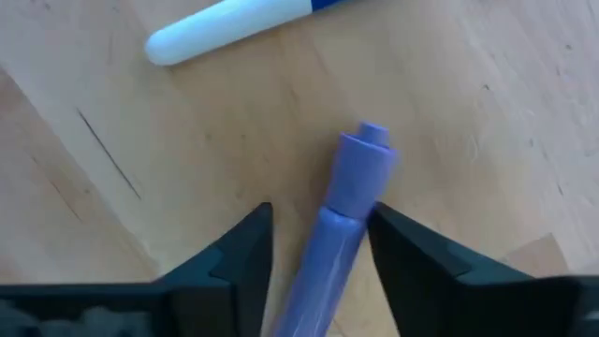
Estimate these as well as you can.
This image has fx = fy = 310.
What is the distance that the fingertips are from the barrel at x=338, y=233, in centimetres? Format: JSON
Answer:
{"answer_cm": 1.9}
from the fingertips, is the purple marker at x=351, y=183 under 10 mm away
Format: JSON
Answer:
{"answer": false}
